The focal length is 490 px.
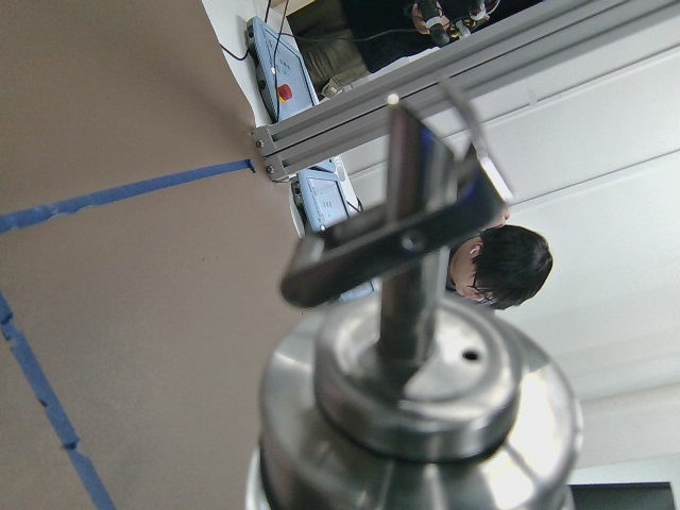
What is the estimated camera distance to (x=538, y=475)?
0.416 ft

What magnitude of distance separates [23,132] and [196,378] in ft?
0.68

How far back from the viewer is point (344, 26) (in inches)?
57.07

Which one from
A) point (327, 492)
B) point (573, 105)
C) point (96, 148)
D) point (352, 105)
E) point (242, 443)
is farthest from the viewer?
point (573, 105)

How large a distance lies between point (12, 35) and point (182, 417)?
0.918 feet

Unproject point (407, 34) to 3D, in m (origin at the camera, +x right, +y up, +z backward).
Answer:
(0.192, 0.636, -1.427)

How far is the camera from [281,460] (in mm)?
136

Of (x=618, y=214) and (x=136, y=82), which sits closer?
(x=136, y=82)

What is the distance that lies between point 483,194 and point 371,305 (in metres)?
0.06

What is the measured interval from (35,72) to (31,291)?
0.503 feet

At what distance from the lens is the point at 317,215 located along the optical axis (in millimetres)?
919

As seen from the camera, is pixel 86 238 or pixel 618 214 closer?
pixel 86 238

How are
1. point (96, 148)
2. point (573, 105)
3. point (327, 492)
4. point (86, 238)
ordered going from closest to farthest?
point (327, 492) < point (86, 238) < point (96, 148) < point (573, 105)

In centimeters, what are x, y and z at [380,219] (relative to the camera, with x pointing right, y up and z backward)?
(1.1, 1.0, -14.0)

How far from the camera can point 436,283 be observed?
14.0 cm

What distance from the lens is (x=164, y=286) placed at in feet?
1.24

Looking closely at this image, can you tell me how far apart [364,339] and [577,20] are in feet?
1.51

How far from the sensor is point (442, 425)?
0.417 ft

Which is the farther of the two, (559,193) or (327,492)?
(559,193)

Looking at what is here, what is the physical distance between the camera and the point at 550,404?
143mm

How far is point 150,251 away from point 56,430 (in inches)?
5.79

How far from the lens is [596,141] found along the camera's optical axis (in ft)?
7.25

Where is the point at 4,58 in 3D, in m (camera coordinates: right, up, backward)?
(-0.211, 0.122, -0.307)
